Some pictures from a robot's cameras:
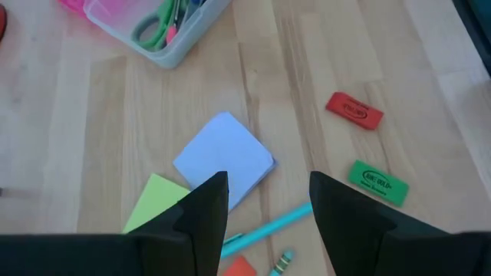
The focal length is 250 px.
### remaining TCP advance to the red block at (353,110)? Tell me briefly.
Close to 13.3 cm.

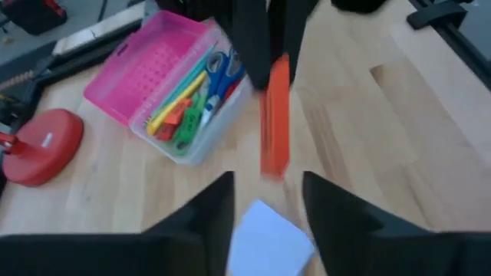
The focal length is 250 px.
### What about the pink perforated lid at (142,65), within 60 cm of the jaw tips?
Yep

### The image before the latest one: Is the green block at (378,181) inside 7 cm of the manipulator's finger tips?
Nope

